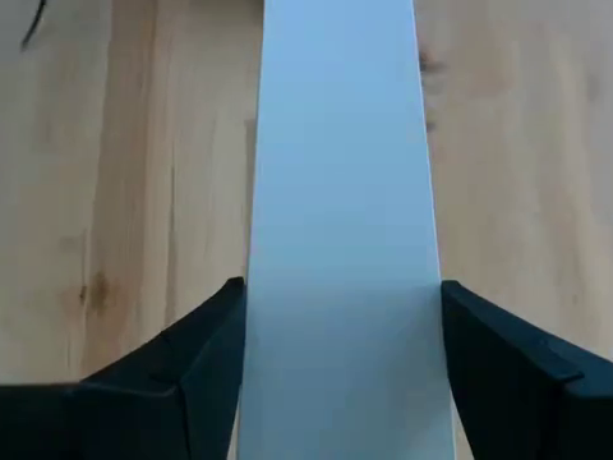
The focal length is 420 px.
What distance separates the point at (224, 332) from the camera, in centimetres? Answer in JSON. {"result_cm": 7.8}
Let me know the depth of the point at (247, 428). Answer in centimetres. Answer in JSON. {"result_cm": 8.7}
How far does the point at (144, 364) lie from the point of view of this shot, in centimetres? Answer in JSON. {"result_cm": 6.2}
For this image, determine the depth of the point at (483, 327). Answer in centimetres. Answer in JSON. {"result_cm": 8.0}
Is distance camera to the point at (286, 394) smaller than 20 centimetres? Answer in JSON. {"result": true}
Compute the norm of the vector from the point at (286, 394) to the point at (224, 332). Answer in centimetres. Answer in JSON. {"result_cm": 2.3}
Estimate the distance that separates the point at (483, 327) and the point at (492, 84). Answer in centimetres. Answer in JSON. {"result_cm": 23.2}
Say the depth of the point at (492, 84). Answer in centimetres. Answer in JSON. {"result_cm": 26.5}
